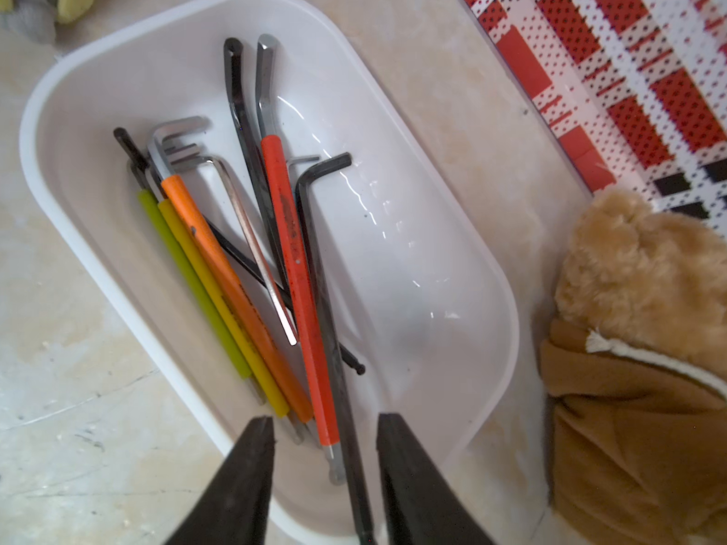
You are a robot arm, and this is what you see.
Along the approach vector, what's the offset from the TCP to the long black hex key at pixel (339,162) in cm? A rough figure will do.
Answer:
17cm forward.
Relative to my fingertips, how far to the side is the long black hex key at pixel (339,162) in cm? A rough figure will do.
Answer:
Roughly 1cm to the right for the long black hex key at pixel (339,162).
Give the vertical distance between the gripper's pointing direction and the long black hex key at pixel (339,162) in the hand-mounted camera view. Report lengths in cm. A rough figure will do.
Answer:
Nudge it 5cm up.
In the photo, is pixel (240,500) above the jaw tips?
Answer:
No.
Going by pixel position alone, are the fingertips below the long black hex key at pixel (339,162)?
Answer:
Yes.
